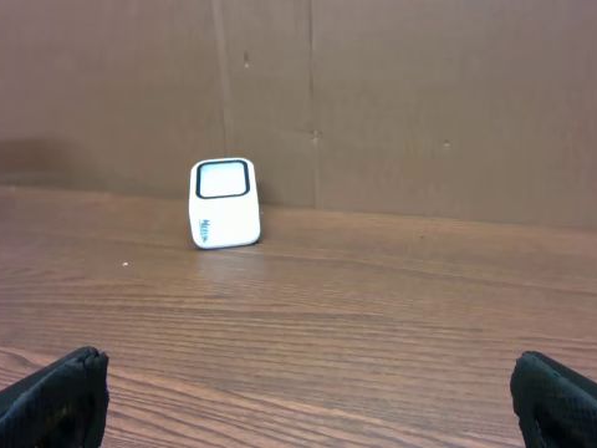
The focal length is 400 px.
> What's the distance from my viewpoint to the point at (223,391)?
32.7 cm
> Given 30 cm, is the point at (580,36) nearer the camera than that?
No
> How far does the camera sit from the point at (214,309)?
42.5 cm
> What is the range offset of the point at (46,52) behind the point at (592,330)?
32.9 cm
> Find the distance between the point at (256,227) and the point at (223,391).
25.1 cm
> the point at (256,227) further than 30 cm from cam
Yes
